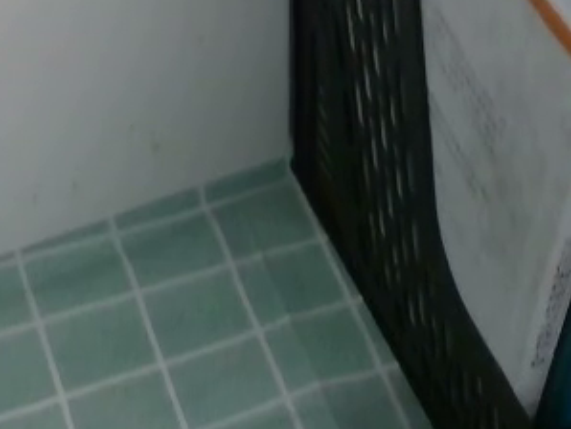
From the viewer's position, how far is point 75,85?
531 mm

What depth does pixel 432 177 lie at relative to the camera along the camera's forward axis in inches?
16.94

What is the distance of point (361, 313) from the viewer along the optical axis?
0.571m

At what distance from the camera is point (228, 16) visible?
0.537 metres

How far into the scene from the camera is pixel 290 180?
0.622m

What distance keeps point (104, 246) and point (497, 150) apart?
28.8 cm

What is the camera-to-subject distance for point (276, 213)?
608 mm

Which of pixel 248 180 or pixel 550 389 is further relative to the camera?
pixel 248 180

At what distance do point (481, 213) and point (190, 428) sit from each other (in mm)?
209

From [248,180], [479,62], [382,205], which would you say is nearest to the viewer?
[479,62]

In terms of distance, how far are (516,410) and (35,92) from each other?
0.252 metres

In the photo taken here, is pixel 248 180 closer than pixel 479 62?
No

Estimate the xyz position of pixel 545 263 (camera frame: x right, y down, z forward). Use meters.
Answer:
(0.079, 0.015, 0.350)

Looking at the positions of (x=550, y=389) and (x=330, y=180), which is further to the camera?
(x=330, y=180)

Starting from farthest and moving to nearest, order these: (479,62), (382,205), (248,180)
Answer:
(248,180) → (382,205) → (479,62)

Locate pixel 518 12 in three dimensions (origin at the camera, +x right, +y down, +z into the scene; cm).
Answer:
(6.3, -5.4, 31.8)

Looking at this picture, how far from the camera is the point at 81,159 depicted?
0.568 m

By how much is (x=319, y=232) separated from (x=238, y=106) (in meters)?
0.077

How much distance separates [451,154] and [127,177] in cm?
23.4

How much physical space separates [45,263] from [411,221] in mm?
213

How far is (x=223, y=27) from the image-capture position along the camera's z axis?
541 millimetres

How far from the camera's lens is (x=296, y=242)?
1.958ft

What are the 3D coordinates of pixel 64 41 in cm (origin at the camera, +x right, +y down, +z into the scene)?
(-9.4, -7.4, 51.0)
